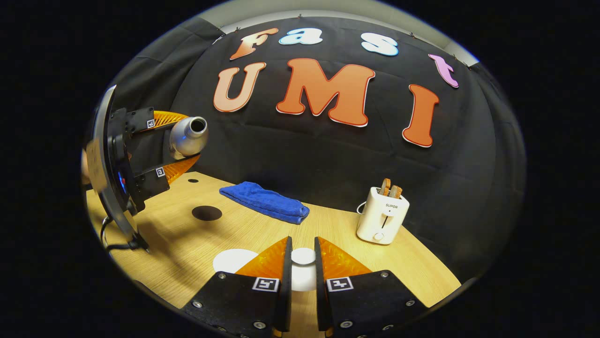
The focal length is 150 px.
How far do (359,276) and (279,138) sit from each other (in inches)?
24.19

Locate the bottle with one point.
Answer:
(192,129)

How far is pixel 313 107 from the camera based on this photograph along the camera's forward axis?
1.799ft

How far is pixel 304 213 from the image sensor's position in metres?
0.52

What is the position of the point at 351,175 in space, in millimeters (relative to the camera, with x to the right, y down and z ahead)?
(204, 12, 584)

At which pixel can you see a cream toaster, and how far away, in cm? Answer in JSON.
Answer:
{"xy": [382, 216], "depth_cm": 35.4}

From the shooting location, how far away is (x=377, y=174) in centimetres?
55.0

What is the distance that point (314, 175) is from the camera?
627mm

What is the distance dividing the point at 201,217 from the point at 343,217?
0.53 meters

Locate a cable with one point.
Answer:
(121, 246)

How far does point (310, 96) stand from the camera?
0.54 meters

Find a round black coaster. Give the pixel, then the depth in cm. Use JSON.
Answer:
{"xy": [206, 212], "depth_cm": 40.0}

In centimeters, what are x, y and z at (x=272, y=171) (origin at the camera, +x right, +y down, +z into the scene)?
(-13.2, -0.6, 66.8)

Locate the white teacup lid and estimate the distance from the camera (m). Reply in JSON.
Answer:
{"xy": [303, 257], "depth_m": 0.110}

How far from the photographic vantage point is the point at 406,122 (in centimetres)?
44.2

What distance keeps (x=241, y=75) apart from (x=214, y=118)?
296mm

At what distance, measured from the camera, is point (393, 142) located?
486mm

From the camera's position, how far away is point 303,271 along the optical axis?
95 mm

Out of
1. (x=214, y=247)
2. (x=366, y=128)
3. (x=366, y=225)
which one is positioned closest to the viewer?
(x=214, y=247)

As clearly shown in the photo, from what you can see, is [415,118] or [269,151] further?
[269,151]

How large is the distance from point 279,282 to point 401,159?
60.0 centimetres

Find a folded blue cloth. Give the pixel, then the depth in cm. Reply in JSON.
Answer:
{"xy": [265, 202], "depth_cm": 53.1}

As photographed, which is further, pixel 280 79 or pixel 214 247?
pixel 280 79
